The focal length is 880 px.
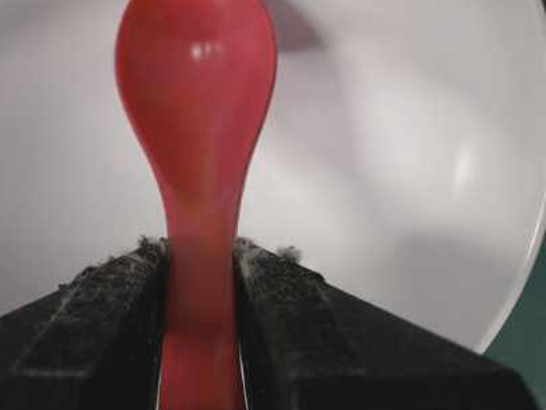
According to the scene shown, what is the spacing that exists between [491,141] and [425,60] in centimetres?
2.7

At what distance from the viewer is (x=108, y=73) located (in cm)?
22.5

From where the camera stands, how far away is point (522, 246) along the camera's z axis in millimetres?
179

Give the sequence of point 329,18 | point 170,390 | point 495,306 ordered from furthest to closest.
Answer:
1. point 329,18
2. point 495,306
3. point 170,390

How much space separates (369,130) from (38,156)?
3.32 inches

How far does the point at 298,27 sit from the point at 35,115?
0.070m

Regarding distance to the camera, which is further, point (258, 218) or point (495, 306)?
point (258, 218)

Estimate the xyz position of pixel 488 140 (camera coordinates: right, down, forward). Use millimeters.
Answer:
(46, -14, 190)

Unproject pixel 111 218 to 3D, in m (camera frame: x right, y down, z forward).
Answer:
(-0.043, 0.004, 0.230)

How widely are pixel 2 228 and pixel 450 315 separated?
110 millimetres

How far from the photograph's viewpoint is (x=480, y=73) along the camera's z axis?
0.622 feet

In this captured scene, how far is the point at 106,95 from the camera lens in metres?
0.226

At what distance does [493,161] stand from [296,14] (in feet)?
0.204

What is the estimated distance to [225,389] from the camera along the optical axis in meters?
0.147

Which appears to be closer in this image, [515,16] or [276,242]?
[515,16]

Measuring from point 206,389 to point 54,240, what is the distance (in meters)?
0.092

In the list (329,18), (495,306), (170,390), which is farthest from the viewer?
(329,18)

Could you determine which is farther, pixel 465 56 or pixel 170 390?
pixel 465 56

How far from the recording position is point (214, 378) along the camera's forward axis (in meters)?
0.148

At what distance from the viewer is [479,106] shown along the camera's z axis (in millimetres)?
192

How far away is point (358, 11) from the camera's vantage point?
0.693ft

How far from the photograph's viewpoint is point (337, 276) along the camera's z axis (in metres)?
0.219

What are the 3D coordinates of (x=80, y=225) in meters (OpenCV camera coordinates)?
(-0.050, 0.005, 0.228)
